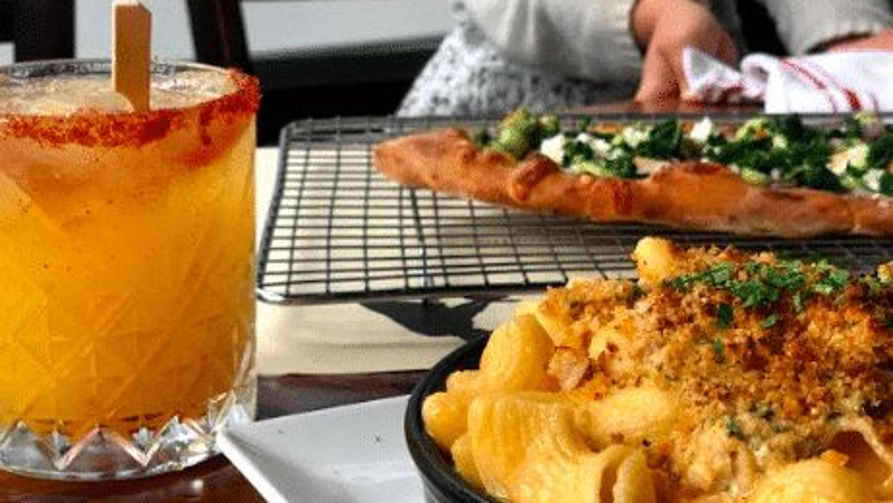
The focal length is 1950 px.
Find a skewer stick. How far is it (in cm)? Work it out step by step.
Position in the image: (132, 53)
Opposite edges: (128, 0), (136, 109)
Apparent size = √((136 - 128)² + (109 - 0)²) = 109 px
Real size ≈ 3.8 cm
Distance from the camera = focal length × real size / apparent size = 1950 × 3.8 / 109 = 68.0 cm
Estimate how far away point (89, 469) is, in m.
0.708
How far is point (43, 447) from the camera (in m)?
0.708
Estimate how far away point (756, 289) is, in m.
0.624
